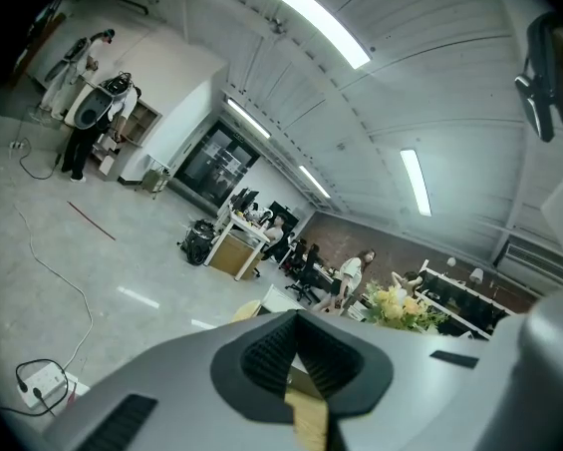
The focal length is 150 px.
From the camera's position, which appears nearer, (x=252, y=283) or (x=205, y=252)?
(x=205, y=252)

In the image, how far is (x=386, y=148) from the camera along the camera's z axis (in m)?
1.832

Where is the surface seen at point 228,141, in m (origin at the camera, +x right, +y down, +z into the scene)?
(-1.618, -2.560, 4.195)

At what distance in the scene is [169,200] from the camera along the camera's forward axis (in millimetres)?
3037

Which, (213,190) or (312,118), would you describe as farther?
(213,190)

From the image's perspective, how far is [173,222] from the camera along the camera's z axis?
227.0 cm

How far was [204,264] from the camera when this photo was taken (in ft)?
5.966

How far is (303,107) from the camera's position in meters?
2.237

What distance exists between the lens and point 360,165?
2581mm

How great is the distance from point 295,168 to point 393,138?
2847mm

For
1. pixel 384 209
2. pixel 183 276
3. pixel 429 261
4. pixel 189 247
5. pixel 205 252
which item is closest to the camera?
pixel 183 276

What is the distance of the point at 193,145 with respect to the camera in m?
3.957

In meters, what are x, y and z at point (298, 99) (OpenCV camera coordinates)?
(0.247, -2.133, 2.134)

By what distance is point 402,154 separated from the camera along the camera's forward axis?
1.334 m

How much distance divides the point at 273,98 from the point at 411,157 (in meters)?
2.582

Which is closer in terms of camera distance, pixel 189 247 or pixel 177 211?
pixel 189 247

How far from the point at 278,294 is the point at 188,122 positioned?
152.13 inches

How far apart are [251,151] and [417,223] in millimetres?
4795

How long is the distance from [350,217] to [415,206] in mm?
2190

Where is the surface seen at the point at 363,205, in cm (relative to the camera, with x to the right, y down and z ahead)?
(219.3, -57.7, 371.8)

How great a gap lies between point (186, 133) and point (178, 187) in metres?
1.650

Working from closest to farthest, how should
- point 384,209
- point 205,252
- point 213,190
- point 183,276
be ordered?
point 183,276, point 205,252, point 384,209, point 213,190

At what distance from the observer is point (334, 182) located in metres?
3.844
